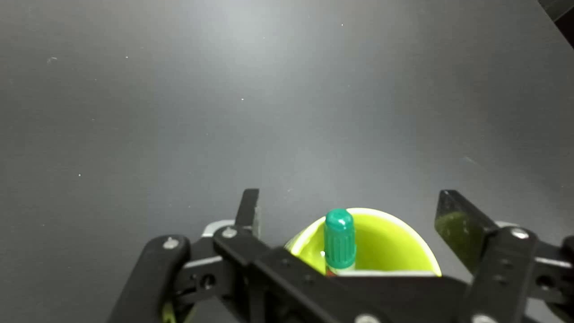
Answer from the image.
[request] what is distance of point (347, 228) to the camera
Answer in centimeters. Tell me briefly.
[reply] The depth of point (347, 228) is 16.2 centimeters.
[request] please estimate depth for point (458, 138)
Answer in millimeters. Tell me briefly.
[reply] The z-distance from the camera to point (458, 138) is 309 millimeters.
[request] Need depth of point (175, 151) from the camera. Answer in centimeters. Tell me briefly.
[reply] From the viewpoint of this photo, point (175, 151) is 27.6 centimeters away.
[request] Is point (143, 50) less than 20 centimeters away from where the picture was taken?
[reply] no
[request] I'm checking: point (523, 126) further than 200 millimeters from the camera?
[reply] yes
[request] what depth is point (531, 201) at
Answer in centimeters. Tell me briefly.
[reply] Seen from the camera, point (531, 201) lies at a depth of 29.8 centimeters.
